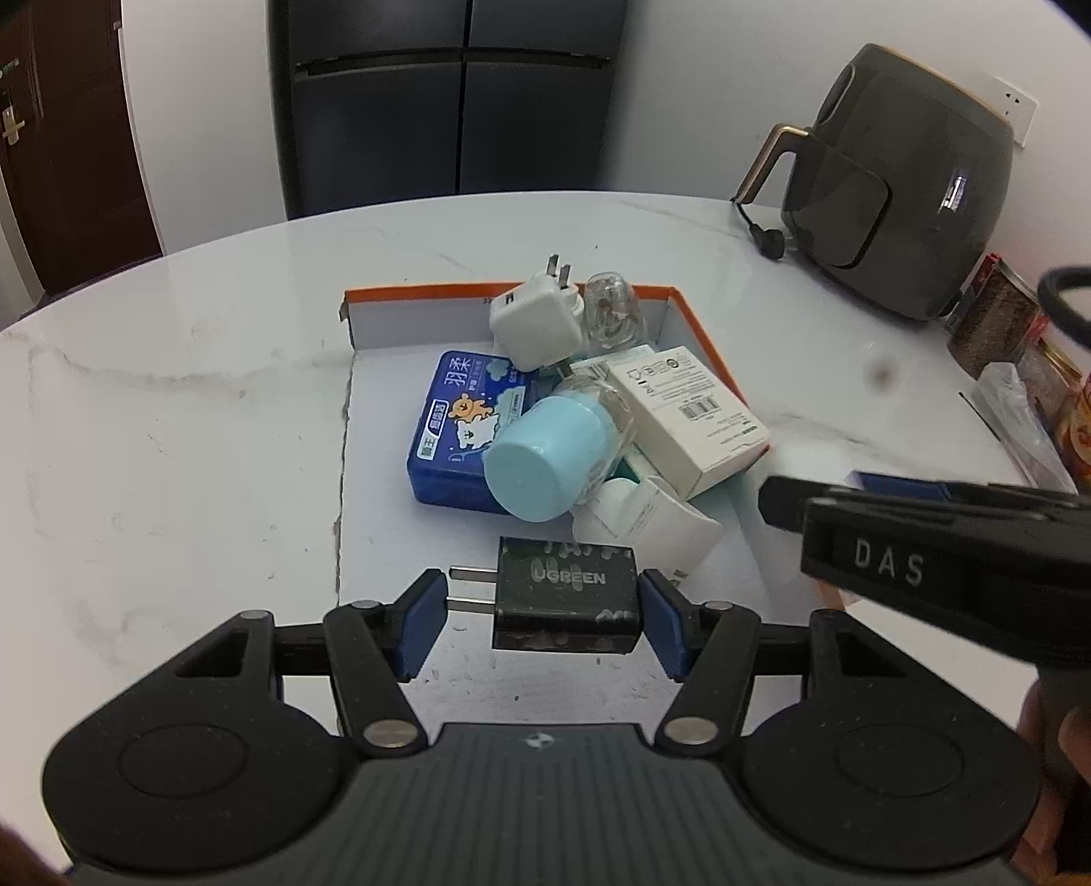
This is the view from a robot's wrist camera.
A list sorted from nearest to farthest from the camera puts the dark air fryer before the black UGREEN charger. Is that order wrong or correct? Answer: wrong
If a person described the dark air fryer as being to the left of the white cube plug here, did they make an error? Answer: yes
A time-of-flight sensor at the camera times light round trips. Which gives the longer round trip: the blue tissue pack or the black UGREEN charger? Answer: the blue tissue pack
If the arm must stay on the far side of the dark air fryer from the black UGREEN charger, which side of the dark air fryer should it be on, left or right? Answer: right
